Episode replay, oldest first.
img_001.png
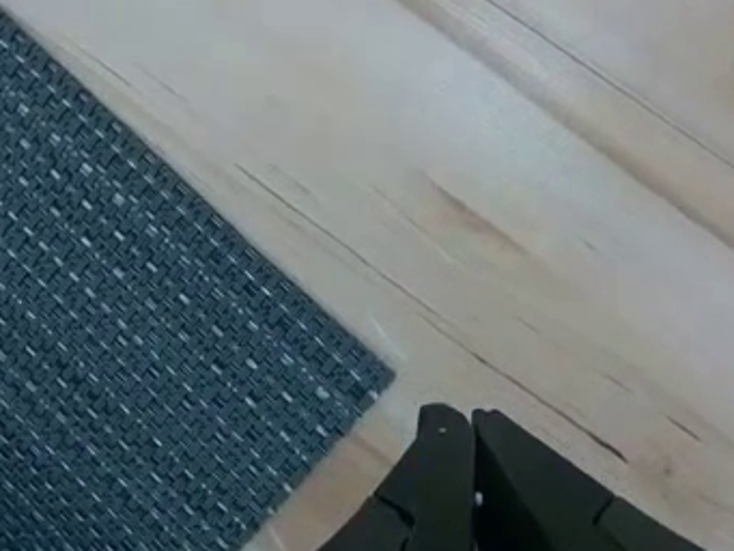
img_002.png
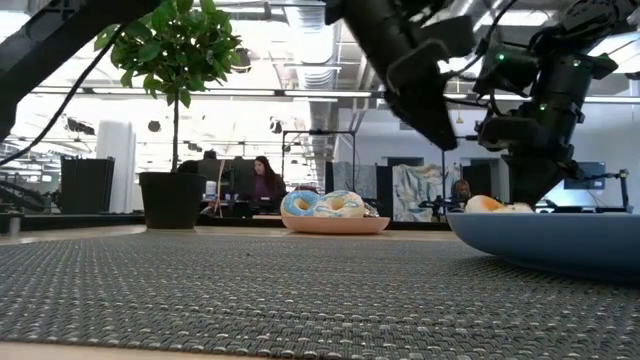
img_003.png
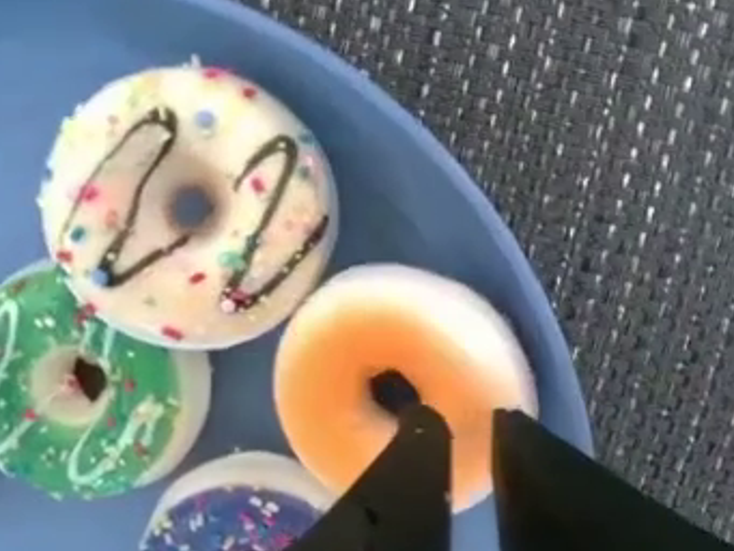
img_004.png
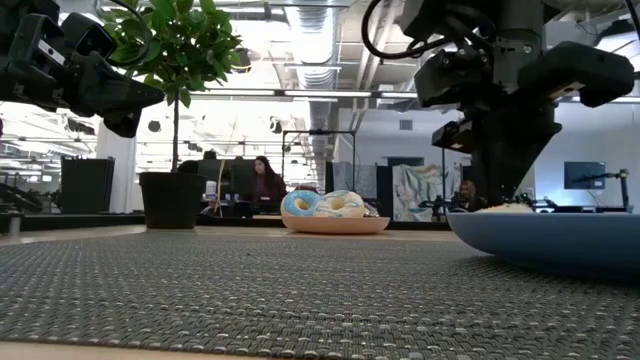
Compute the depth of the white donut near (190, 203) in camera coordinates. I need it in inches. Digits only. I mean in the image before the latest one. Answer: 4.6
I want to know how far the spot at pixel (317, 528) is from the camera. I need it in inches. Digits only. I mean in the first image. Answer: 5.8
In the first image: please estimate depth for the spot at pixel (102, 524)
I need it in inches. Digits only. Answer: 6.3
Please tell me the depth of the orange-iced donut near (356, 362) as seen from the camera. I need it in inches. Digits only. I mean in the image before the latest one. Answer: 4.5
